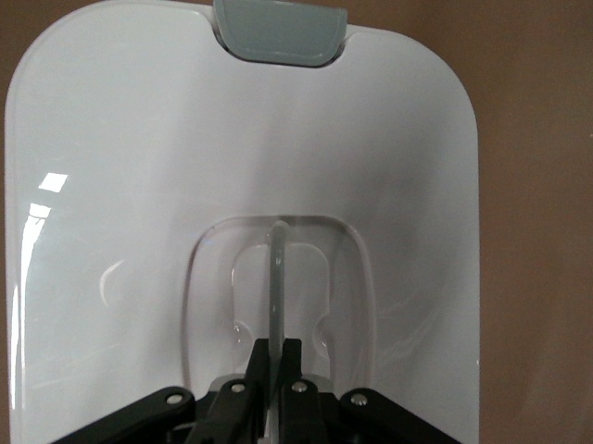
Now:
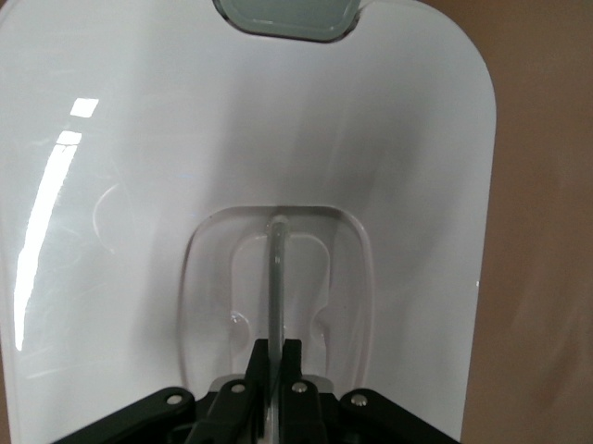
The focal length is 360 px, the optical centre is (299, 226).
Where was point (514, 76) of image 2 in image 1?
[513, 165]
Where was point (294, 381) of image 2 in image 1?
on the gripper
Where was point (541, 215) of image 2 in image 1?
[547, 298]
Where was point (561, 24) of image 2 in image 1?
[556, 119]
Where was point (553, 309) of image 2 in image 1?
[566, 396]
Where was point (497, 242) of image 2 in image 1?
[501, 325]
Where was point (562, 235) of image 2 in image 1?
[571, 318]
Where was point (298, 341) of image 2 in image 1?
on the gripper
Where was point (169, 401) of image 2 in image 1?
on the gripper
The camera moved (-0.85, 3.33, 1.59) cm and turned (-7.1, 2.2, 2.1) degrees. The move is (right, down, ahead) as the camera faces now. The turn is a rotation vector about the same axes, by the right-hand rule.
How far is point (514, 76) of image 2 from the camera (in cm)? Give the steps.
In image 1: (513, 165)
Lens distortion: small
With the camera's turn undone = (513, 165) rotated by (7.1, -2.2, -2.1) degrees = (498, 112)
Shift in y = 112 - 76 = 36 px
Pixels from centre = 112 - 226 = -114 px
Depth = (focal length * move down - pixels from centre * move ahead) / shift = (360 * 3.33 - (-114) * 1.59) / 36 = (1198.8 - (-181.26)) / 36 = 1380.06 / 36 = 38.3 cm
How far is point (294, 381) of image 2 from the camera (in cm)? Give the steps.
In image 1: it moves with the camera, so can't triangulate
Estimated depth: about 12.1 cm
